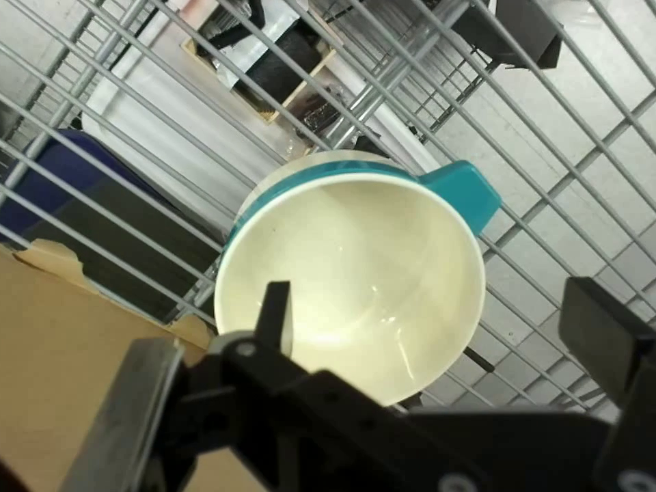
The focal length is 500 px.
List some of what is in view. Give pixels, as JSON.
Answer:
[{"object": "pot", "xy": [352, 260]}]

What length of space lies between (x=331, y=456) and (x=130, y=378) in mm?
44

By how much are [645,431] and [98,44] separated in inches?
39.11

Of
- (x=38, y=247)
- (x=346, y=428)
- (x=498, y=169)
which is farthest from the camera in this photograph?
(x=498, y=169)

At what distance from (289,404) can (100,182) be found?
0.669 meters

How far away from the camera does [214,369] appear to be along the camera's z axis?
4.44 inches

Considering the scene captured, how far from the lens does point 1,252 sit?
0.859 feet

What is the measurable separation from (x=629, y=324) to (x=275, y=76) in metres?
0.517

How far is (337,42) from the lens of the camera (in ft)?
1.801

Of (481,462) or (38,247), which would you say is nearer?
(481,462)

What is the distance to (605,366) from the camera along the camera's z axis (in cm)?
13.3

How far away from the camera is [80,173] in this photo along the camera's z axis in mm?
668

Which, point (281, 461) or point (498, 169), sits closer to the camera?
point (281, 461)

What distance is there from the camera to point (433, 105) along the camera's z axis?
34.71 inches

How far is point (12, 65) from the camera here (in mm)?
897

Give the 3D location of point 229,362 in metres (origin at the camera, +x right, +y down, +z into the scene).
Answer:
(-0.021, 0.025, 0.109)

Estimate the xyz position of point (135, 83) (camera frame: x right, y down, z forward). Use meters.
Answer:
(-0.235, -0.199, 0.621)

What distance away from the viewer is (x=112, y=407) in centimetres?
9.4
